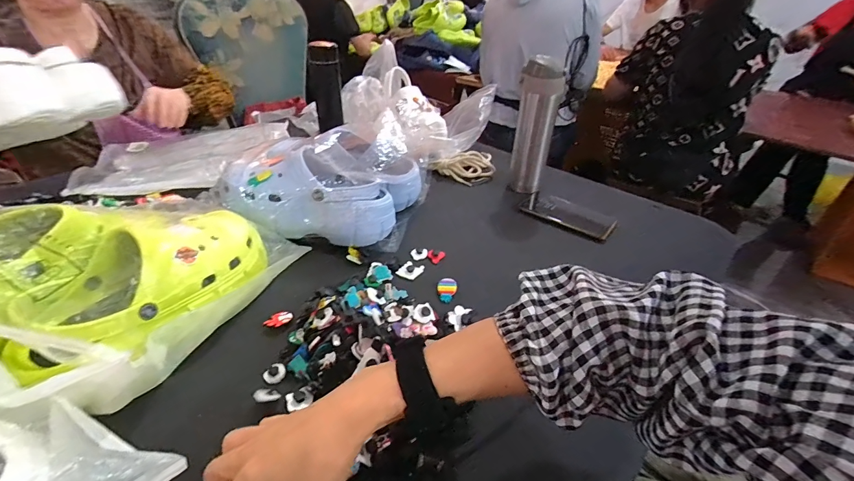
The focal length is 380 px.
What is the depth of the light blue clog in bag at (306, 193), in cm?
55.5
